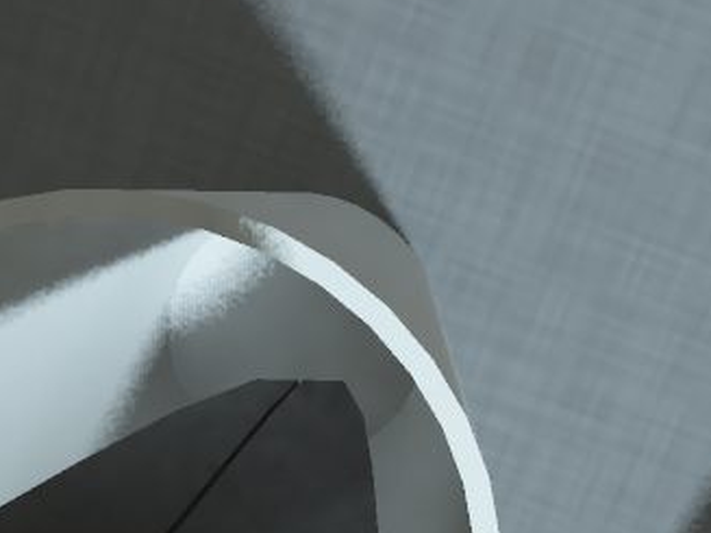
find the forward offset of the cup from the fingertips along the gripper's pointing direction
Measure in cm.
approx. 4.0 centimeters

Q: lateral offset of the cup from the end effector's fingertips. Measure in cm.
4.7 centimeters to the left

